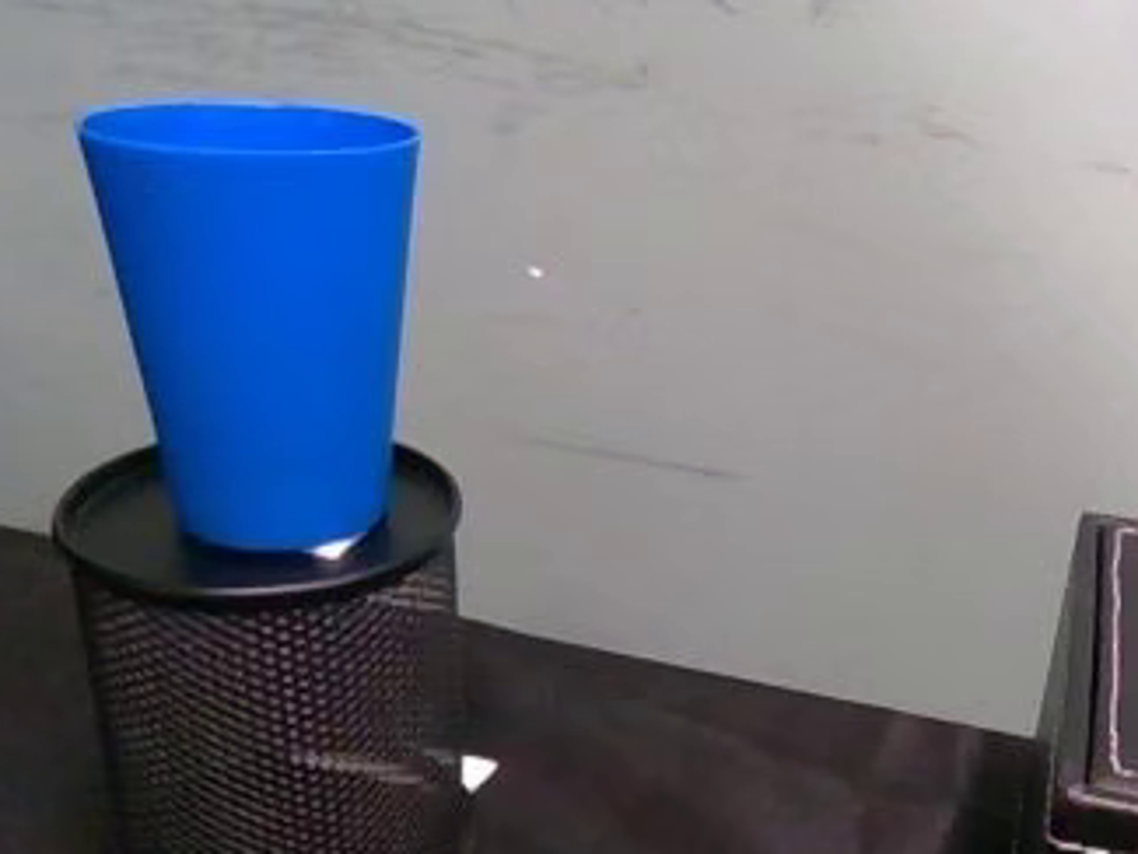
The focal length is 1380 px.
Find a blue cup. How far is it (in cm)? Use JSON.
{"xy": [257, 218], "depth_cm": 24.5}
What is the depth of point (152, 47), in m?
0.690
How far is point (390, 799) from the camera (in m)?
0.304
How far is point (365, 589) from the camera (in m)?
0.275
